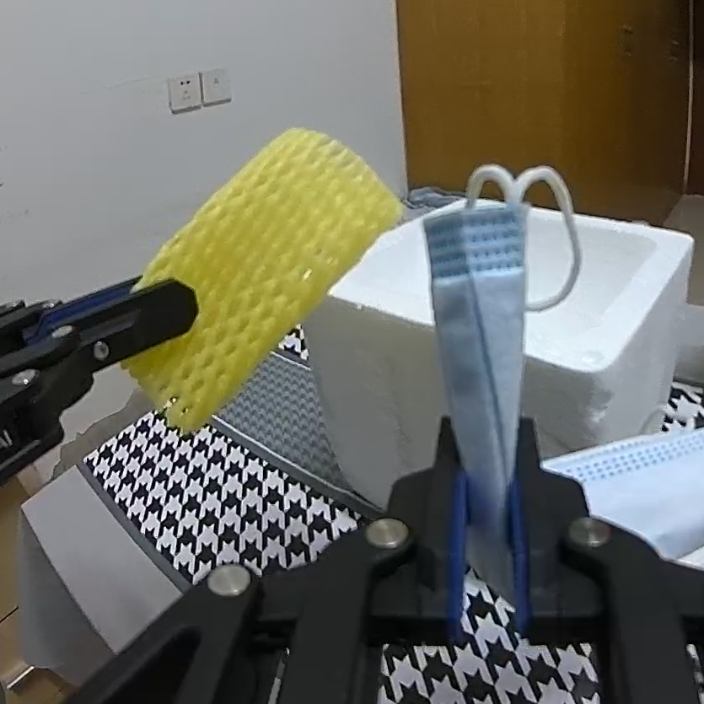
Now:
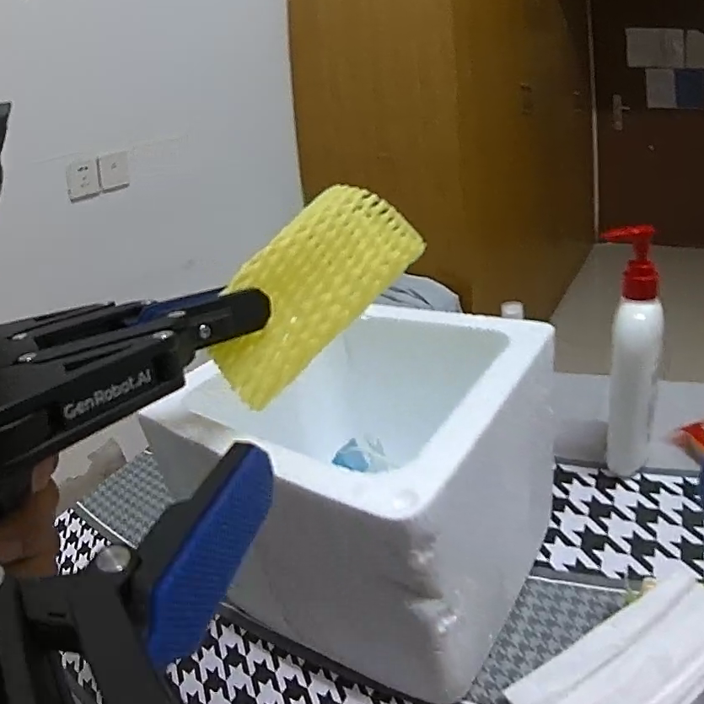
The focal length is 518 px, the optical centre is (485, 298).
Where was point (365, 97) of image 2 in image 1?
[471, 28]
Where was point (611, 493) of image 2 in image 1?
out of view
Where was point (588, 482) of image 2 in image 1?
[695, 400]
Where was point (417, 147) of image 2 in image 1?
[522, 80]
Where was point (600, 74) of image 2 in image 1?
[699, 26]
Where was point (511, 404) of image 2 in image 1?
[666, 294]
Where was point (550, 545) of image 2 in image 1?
hidden
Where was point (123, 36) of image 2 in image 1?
out of view
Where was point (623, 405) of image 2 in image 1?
out of view
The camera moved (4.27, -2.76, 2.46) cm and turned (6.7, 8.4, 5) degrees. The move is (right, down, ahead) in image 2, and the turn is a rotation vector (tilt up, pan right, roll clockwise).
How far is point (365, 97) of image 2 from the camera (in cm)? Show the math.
Same point in image 1: (471, 28)
Lens distortion: too large to triangulate
Estimated depth ≈ 145.5 cm
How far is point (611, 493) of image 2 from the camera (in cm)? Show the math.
Same point in image 1: out of view, so can't triangulate
Estimated depth ≈ 38.2 cm
